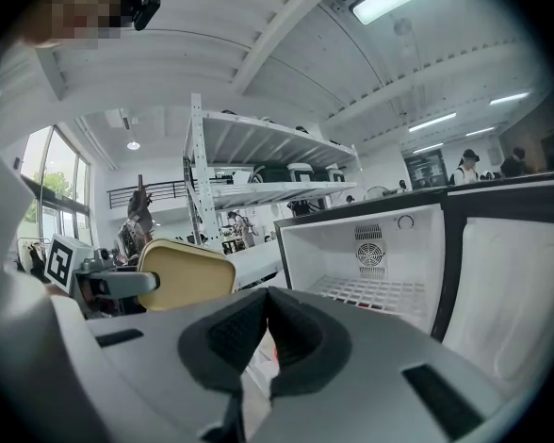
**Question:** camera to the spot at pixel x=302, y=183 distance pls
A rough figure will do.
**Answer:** About 0.94 m.

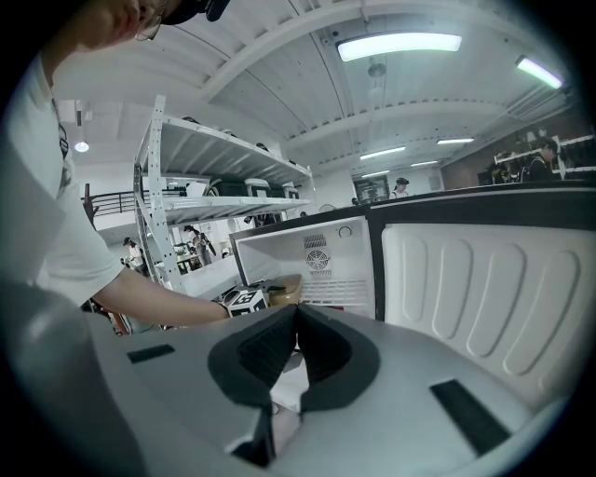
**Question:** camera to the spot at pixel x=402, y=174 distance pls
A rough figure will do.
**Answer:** About 3.76 m.

